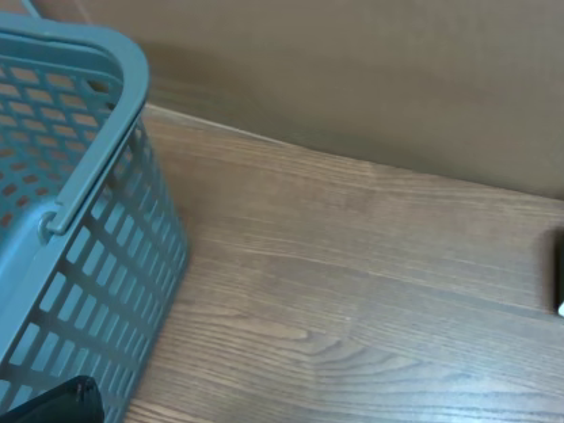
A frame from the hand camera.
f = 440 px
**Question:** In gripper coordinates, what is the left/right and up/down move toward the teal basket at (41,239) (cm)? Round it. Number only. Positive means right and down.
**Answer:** [-18, 5]

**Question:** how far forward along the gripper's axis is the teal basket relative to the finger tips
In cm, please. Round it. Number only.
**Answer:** 18

